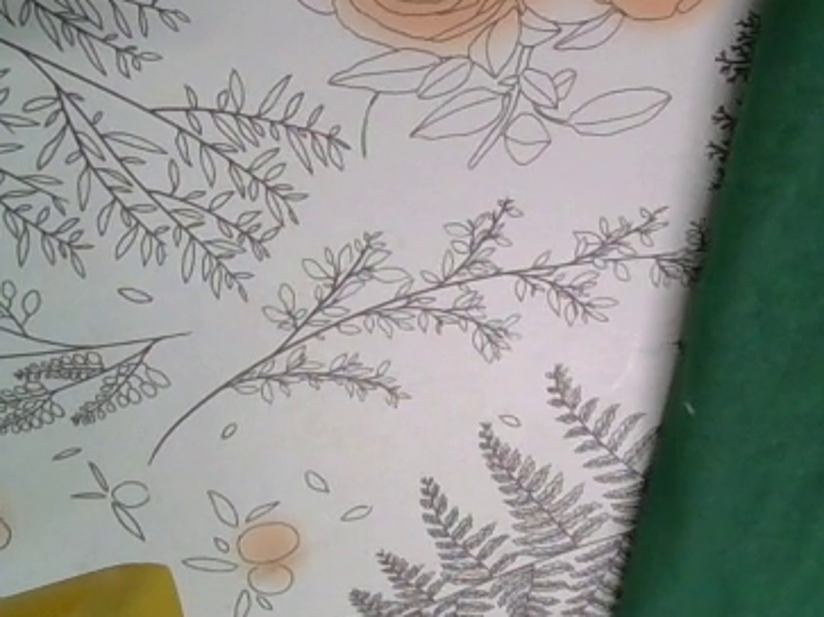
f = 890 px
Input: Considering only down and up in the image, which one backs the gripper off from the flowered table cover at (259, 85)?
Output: down
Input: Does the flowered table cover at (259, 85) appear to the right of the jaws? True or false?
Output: False
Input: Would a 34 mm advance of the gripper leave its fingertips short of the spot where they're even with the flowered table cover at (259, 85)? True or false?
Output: True
